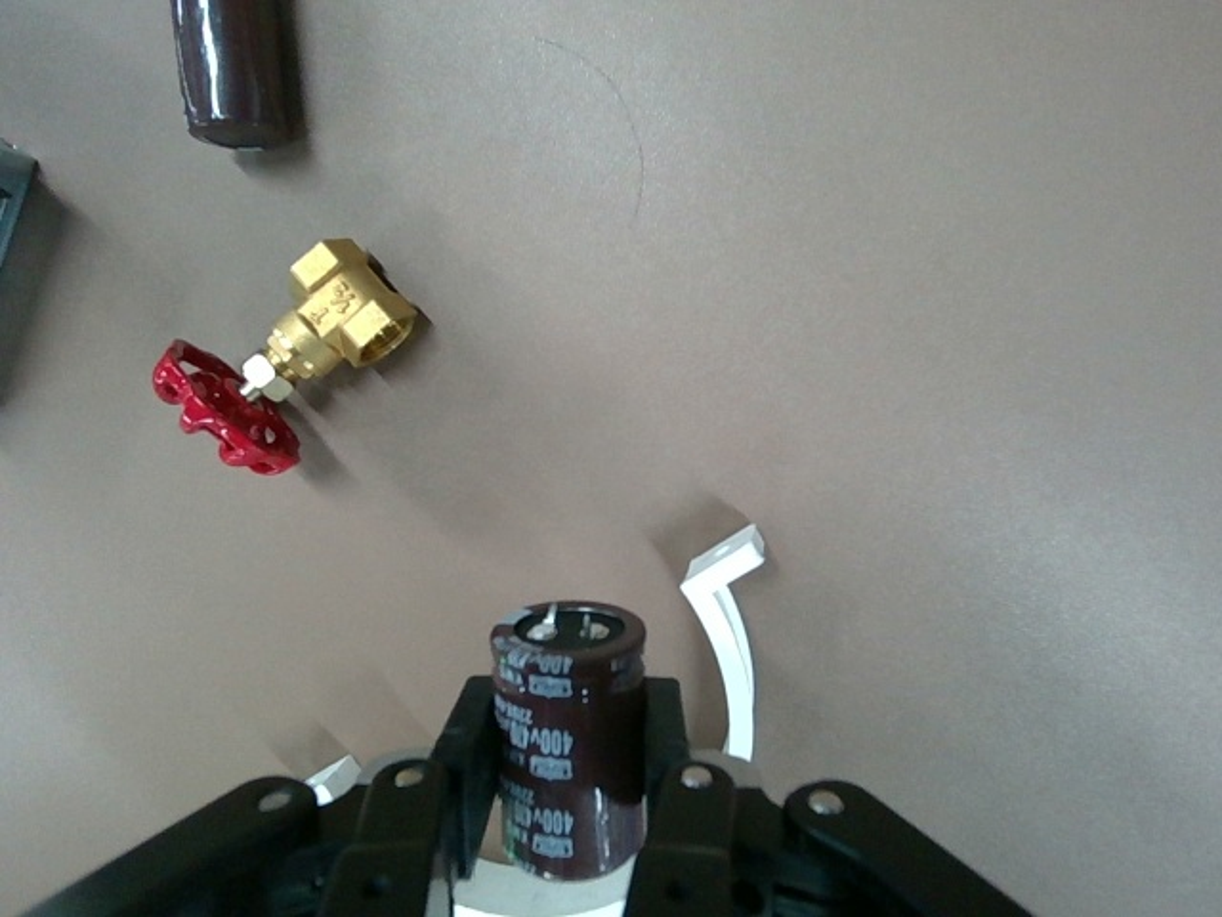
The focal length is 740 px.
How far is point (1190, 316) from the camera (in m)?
0.211
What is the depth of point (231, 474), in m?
0.271
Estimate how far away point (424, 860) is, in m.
0.091
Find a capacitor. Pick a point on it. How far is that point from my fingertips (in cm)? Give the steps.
Where the fingertips would meet: pixel (570, 746), depth ≈ 16.4 cm
Capacitor: pixel (568, 734), depth ≈ 13.2 cm
Forward = object depth − fingertip depth = 13.2 − 16.4 = -3.2 cm
Right of the fingertips ≈ 0.2 cm
Down from the fingertips ≈ -1.4 cm
Distance = √(forward² + right² + down²) = √((-3.2)² + 0.2² + (-1.4)²) = 3.5 cm
